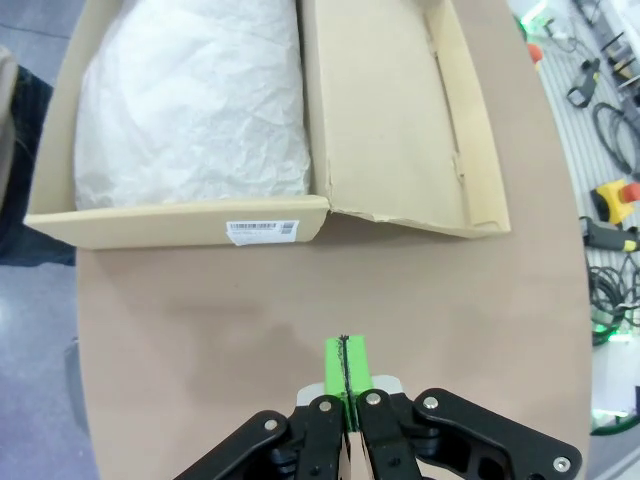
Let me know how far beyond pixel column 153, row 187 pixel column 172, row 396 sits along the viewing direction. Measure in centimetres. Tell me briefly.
Pixel column 172, row 396 is farther by 6.4 centimetres.
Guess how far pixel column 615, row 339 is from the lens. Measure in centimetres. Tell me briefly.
I'd estimate 47.5 centimetres.
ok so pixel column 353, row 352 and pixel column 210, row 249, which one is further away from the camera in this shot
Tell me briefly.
Pixel column 210, row 249 is further away.
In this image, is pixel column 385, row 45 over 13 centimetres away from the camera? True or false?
true
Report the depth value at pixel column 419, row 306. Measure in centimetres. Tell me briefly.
Looks like 34.8 centimetres.
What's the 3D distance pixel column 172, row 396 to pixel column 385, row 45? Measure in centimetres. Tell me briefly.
About 38.9 centimetres, straight-line.
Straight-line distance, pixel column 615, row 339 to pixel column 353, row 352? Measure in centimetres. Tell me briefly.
~61.0 centimetres
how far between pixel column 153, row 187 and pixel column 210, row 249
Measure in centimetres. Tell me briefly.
They're about 9.9 centimetres apart.
